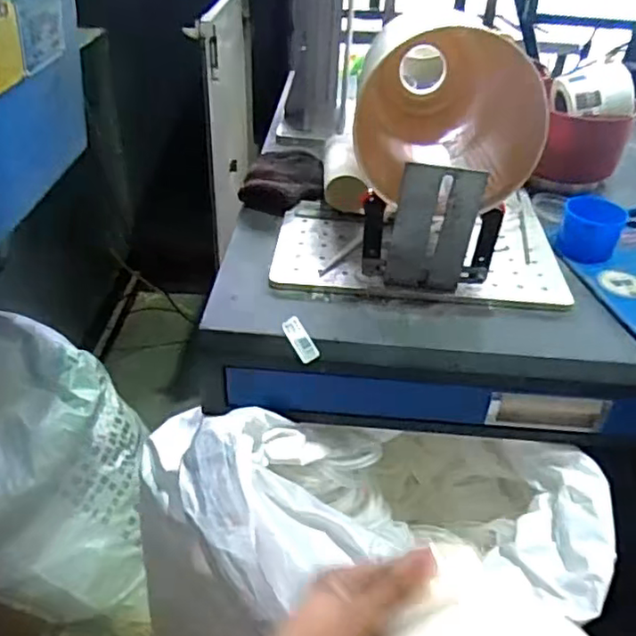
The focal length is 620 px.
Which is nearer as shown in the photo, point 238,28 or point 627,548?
point 627,548

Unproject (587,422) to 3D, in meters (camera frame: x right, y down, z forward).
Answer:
(0.247, 0.096, 0.562)

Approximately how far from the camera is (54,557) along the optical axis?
0.903m

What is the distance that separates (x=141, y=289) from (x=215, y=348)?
1240 mm

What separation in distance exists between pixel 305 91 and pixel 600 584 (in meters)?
0.683

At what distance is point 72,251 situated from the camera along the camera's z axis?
1299 millimetres

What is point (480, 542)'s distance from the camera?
0.610 metres

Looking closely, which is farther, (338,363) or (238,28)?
(238,28)

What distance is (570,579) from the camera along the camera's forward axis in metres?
0.508

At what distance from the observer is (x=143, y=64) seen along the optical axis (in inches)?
57.37

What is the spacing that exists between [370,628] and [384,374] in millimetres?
249

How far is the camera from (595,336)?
56.1 cm

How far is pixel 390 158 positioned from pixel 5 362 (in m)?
0.685

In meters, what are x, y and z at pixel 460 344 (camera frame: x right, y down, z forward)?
(0.130, 0.024, 0.559)

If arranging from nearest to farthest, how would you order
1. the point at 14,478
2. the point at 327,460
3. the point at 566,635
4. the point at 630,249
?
the point at 566,635 → the point at 327,460 → the point at 630,249 → the point at 14,478

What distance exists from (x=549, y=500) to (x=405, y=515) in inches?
6.60

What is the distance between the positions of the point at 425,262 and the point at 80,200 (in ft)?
3.171

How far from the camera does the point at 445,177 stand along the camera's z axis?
52.2cm

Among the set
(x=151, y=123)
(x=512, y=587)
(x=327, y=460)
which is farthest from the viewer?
(x=151, y=123)

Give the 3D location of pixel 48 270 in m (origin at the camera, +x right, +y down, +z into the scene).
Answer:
(-0.536, -0.095, 1.229)

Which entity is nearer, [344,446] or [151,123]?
[344,446]

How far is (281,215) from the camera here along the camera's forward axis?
2.316ft

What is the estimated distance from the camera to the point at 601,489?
540 millimetres
